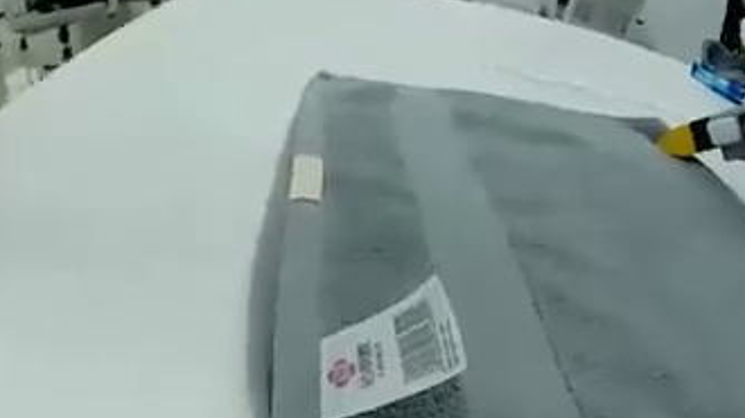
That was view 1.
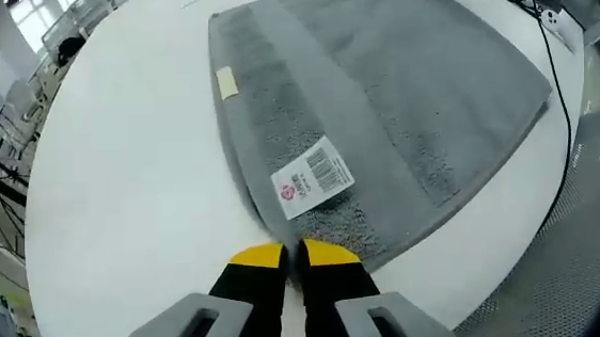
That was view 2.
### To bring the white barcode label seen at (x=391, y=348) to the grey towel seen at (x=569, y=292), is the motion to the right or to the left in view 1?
right

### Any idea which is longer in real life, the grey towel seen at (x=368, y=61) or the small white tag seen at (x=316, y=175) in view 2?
the grey towel

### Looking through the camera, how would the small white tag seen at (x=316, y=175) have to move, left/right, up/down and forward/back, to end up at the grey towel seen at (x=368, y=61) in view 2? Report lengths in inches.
2.0 in to the right, 3.6 in up and 2.1 in forward

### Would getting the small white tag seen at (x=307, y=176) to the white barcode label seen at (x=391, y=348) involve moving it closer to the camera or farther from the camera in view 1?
closer

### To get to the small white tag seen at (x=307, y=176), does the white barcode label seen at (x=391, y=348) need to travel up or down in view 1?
up

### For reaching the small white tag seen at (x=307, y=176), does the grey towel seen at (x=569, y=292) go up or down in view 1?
up

